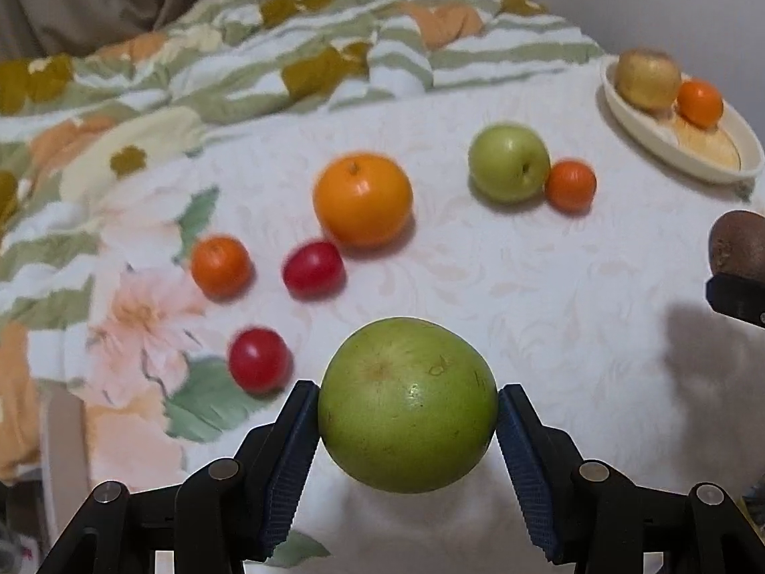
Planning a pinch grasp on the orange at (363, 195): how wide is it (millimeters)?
Looks like 56 mm.
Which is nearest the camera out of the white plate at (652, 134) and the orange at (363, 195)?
I'd say the orange.
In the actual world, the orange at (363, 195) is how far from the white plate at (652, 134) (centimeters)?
~25.6 cm
